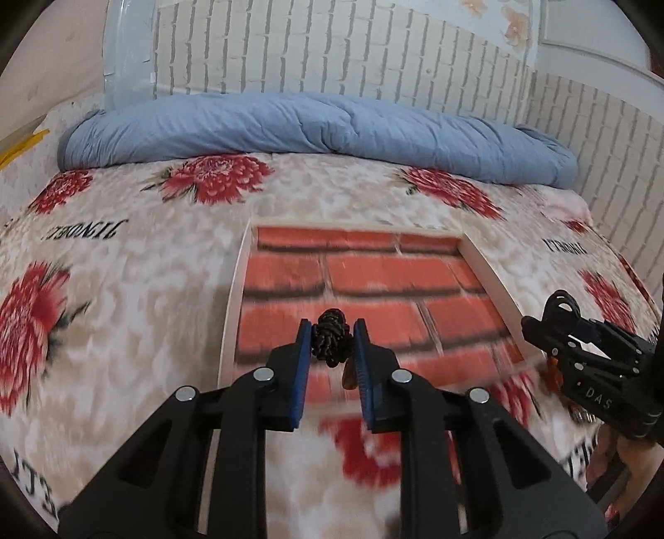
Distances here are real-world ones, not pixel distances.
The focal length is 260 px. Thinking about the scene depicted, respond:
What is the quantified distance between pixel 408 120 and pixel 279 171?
0.437 meters

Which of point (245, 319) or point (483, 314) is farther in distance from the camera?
point (483, 314)

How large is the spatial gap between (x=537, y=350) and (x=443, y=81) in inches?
45.26

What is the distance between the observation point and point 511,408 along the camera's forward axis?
19.3 cm

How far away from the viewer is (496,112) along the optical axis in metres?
0.944

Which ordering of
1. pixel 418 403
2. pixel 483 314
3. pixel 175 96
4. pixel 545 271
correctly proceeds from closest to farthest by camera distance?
pixel 418 403 < pixel 483 314 < pixel 545 271 < pixel 175 96

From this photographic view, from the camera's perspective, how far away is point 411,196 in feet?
1.683

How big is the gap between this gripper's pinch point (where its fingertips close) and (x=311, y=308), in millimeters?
135

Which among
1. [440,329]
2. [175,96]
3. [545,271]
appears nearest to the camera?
[440,329]

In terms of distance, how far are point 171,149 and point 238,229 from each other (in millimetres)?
427

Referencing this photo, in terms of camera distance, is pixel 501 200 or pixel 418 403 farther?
pixel 501 200

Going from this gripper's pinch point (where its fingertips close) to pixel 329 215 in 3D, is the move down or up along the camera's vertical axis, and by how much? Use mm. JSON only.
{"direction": "up", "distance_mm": 113}

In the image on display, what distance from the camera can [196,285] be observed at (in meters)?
0.261

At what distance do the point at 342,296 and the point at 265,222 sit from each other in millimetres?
140

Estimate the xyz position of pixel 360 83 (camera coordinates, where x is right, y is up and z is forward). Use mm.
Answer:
(115, 739, 857)

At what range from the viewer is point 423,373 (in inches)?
8.67

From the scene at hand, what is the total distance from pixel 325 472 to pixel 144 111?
908mm

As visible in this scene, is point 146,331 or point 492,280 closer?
point 146,331

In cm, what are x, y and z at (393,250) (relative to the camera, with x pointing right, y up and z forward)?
(8.8, 2.0, 36.0)

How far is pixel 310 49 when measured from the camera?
0.735 metres

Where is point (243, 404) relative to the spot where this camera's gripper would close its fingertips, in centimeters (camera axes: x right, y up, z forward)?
(-2.4, -0.4, -7.1)

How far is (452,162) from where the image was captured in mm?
663

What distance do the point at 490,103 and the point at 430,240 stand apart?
3.717 ft

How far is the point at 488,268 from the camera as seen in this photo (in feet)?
1.043

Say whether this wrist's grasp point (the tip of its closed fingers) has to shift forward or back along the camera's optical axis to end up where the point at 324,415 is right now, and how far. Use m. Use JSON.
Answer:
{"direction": "forward", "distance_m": 0.051}

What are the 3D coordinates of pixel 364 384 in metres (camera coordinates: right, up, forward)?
(0.010, -0.038, 0.075)

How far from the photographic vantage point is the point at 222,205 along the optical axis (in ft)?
1.311
